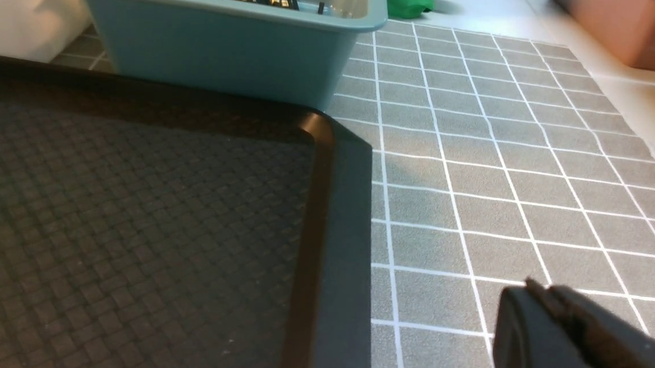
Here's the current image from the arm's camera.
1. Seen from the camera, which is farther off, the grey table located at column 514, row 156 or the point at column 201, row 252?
the grey table located at column 514, row 156
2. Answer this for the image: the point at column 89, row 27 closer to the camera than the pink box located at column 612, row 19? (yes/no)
yes
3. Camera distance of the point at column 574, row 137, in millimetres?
527 mm
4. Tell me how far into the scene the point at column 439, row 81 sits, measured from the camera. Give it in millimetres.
582 mm
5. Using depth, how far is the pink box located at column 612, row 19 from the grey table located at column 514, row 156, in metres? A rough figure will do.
0.46 m
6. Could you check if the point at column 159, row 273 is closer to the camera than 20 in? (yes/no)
yes
